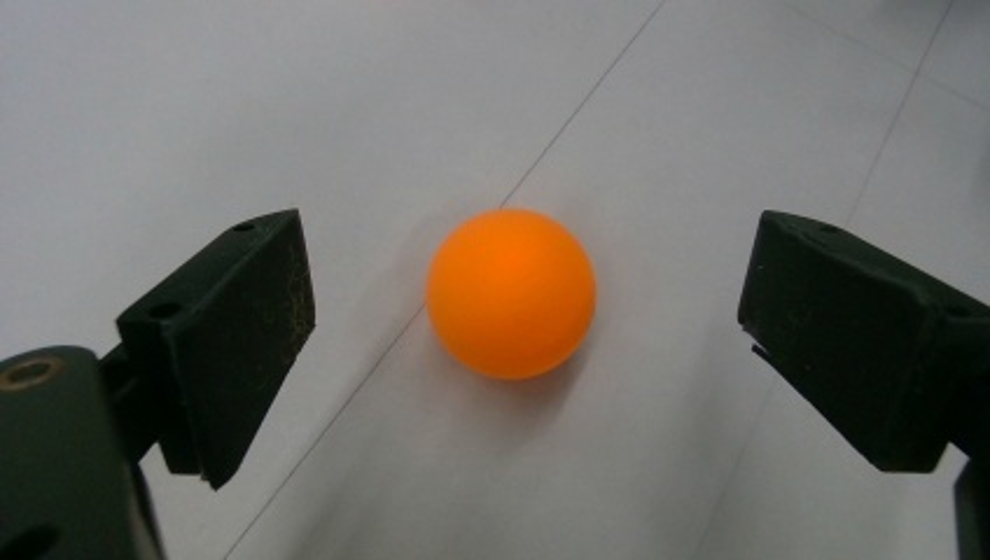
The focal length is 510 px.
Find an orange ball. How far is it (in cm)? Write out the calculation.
Position in the image: (510, 285)
Edges: (511, 211), (511, 379)
Apparent size = 379 - 211 = 168 px
True size: about 3.7 cm
Depth = focal length * true size / apparent size = 510 * 3.7 / 168 = 11.2 cm
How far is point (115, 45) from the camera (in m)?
0.162
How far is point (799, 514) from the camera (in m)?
0.129
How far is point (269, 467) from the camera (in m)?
0.122
